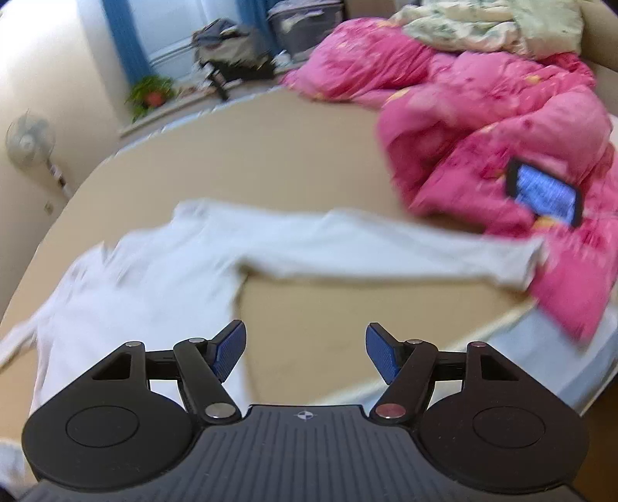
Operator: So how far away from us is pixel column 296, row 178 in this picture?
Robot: Roughly 60.4 centimeters from the viewpoint.
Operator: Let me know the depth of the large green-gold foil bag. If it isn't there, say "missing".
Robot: missing
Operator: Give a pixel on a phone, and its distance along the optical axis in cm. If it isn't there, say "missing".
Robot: column 545, row 192, 32.1 centimeters
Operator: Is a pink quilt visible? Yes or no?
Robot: Yes
